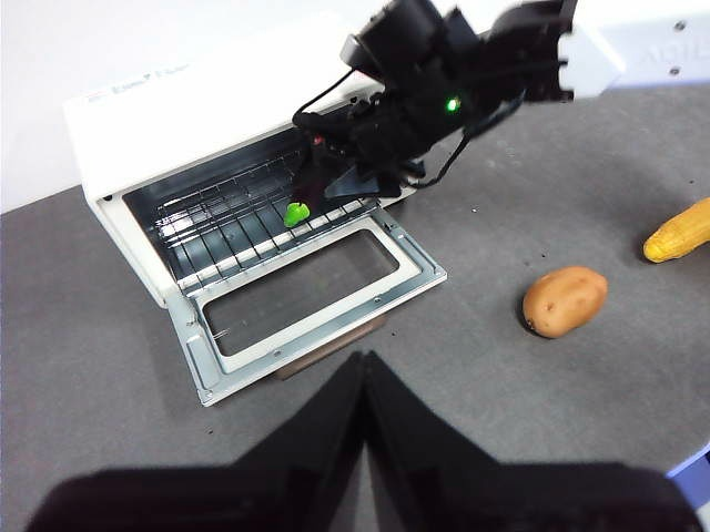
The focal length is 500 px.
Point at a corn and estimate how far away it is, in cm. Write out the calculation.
Location: (686, 229)
Edges: (672, 219), (691, 250)
Span in pixels = √((691 - 672)² + (250 - 219)²) = 36 px
True span ≈ 4.1 cm
Depth = focal length · true span / span in pixels = 500 · 4.1 / 36 = 56.9 cm
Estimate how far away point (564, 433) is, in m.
0.480
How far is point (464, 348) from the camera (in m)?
0.550
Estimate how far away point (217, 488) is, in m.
0.054
